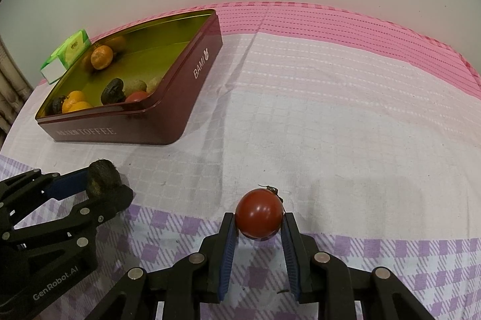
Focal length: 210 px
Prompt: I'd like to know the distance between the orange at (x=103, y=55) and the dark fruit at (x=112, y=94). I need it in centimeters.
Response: 14.0 centimeters.

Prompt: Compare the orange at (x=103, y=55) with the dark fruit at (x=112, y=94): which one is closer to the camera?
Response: The dark fruit.

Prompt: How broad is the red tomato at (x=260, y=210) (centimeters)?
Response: 2.7 centimeters.

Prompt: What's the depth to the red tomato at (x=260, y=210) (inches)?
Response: 4.3 inches.

